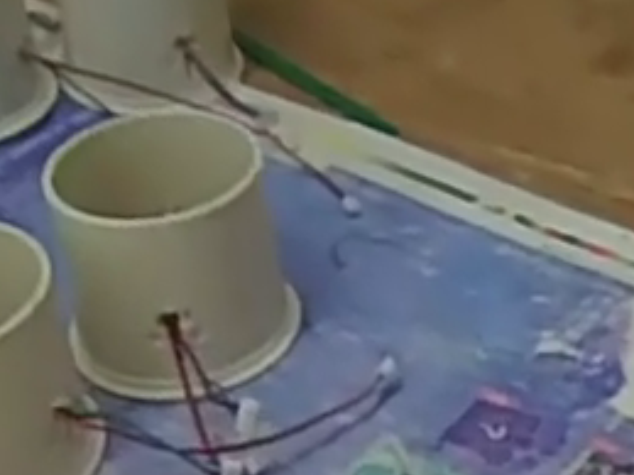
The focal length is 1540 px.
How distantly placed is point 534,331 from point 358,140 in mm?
102

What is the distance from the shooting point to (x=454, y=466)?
34.7cm

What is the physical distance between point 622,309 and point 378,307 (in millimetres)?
63

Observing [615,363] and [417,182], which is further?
[417,182]

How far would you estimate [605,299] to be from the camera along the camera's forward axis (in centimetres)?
39.1

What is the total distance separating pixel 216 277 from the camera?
367 mm

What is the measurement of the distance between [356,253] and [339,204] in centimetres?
2.2

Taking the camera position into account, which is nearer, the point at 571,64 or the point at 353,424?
the point at 353,424

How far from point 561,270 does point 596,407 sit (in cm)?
5.5

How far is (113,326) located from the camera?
14.69 inches

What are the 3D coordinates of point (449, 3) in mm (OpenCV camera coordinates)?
(45, -80, 529)

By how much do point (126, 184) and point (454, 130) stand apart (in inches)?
4.89

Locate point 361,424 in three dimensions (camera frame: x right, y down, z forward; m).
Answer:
(0.010, 0.044, 0.362)

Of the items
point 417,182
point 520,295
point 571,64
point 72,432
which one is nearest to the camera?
point 72,432

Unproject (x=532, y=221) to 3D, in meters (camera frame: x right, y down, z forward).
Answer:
(0.059, -0.005, 0.422)

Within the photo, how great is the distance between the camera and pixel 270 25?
0.520m

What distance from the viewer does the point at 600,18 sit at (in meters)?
0.522

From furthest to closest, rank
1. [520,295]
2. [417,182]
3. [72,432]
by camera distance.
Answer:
[417,182] → [520,295] → [72,432]

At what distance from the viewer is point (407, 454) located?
0.352 m

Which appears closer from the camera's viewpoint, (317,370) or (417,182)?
(317,370)

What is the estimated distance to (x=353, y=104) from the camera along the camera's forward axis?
0.476 meters

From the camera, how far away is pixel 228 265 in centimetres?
36.9

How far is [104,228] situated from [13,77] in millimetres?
142
